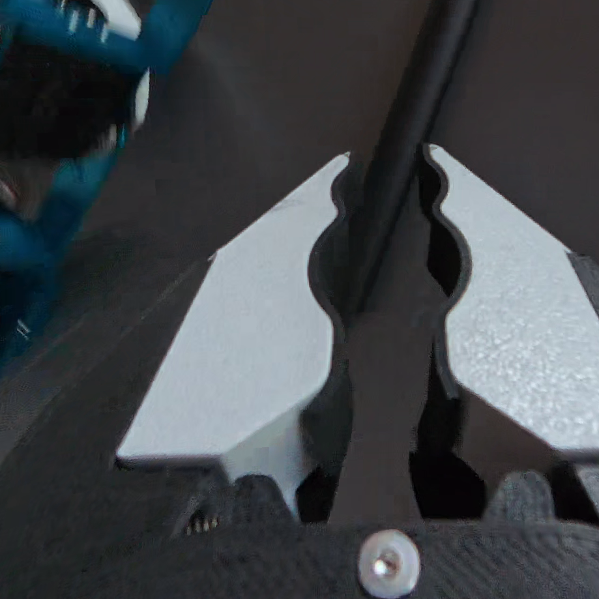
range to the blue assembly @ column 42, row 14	15.6 cm
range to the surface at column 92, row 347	27.4 cm
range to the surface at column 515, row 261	8.9 cm
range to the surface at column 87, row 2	22.2 cm
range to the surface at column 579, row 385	6.9 cm
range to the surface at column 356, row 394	19.7 cm
